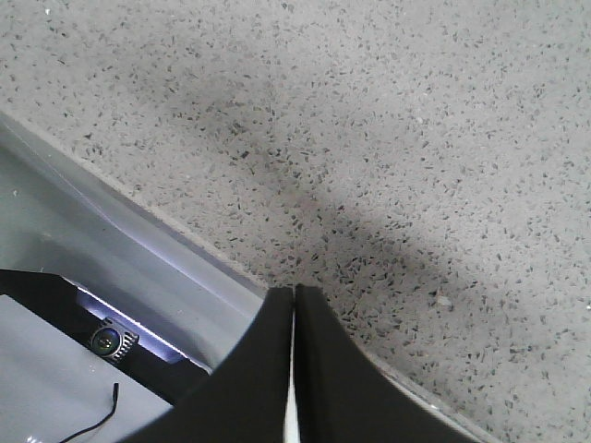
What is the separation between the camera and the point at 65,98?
19.8cm

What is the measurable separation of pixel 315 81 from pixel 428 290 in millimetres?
106

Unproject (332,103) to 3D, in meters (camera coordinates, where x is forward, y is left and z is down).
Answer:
(0.210, -0.019, -0.049)

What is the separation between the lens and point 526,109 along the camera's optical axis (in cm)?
22.0

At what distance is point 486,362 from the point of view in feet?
0.600

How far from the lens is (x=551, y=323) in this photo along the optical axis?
0.623 ft

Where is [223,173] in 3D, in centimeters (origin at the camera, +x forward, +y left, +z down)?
(19.4, 3.0, -1.6)

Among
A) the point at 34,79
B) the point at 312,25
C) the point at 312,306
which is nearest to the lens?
the point at 312,306

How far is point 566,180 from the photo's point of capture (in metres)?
0.210

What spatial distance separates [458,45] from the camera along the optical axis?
227mm

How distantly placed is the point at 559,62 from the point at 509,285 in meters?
0.120

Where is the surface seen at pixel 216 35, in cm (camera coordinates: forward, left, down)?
(21.4, 3.6, -8.2)

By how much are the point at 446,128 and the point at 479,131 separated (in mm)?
16

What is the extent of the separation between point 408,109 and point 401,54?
1.16 inches

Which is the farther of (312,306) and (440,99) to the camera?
(440,99)

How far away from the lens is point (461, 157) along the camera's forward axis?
208 mm

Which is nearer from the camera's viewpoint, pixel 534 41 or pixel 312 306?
pixel 312 306

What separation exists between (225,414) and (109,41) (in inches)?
7.63

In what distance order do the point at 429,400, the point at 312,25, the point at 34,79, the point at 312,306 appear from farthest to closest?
1. the point at 312,25
2. the point at 34,79
3. the point at 429,400
4. the point at 312,306

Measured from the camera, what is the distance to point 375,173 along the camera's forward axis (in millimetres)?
201

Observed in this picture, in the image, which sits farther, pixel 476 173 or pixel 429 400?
pixel 476 173

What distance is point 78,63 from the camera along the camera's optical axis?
8.01 inches

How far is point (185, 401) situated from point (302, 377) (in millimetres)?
20
